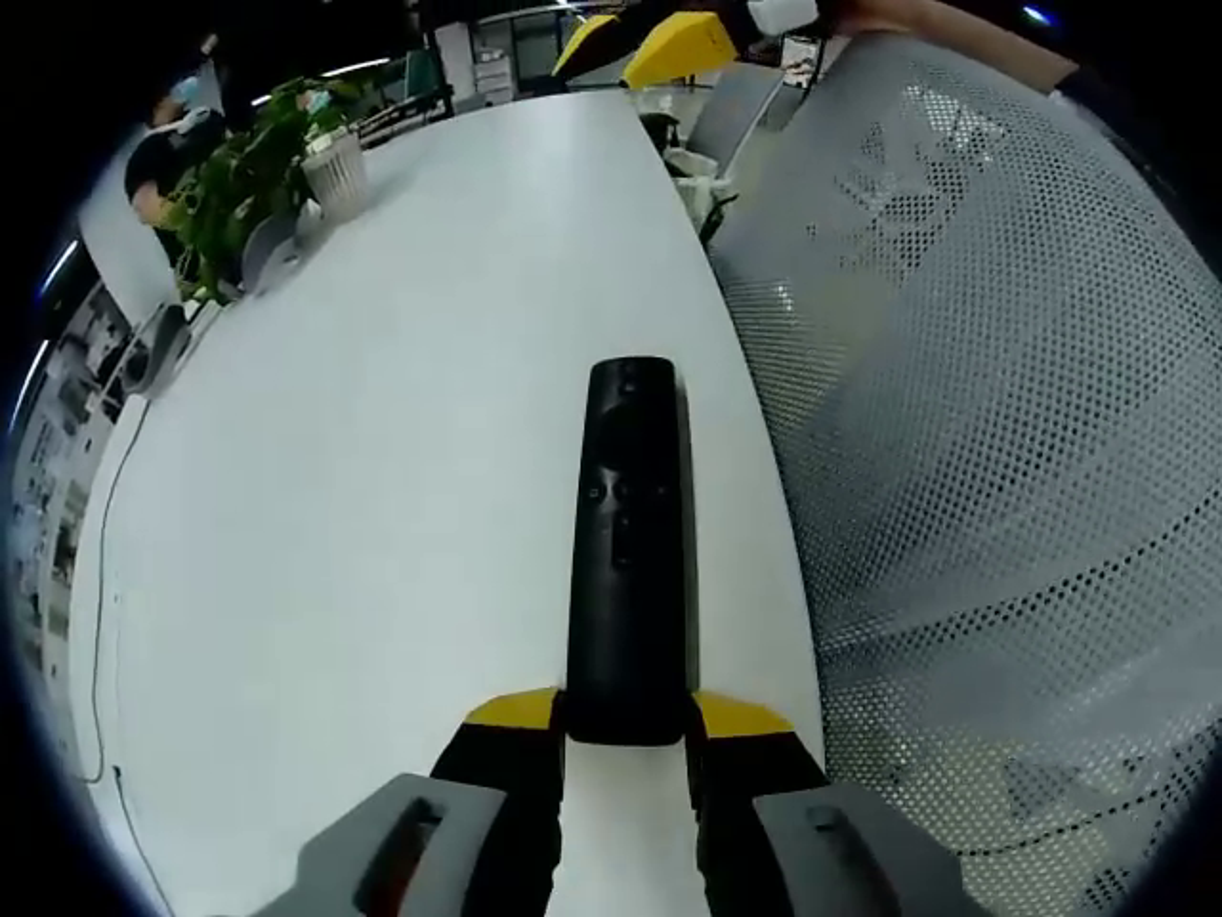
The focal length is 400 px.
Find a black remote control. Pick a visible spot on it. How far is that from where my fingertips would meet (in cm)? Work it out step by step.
Where the fingertips would meet: pixel (624, 649), depth ≈ 12.4 cm
Black remote control: pixel (625, 686), depth ≈ 10.6 cm
Forward = object depth − fingertip depth = 10.6 − 12.4 = -1.8 cm
Right of the fingertips ≈ 0.1 cm
Down from the fingertips ≈ 0.5 cm
Total distance = √(forward² + right² + down²) = √((-1.8)² + 0.1² + 0.5²) = 1.9 cm
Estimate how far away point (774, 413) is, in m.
0.18
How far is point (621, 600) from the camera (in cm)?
11.8
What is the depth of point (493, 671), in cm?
12.8
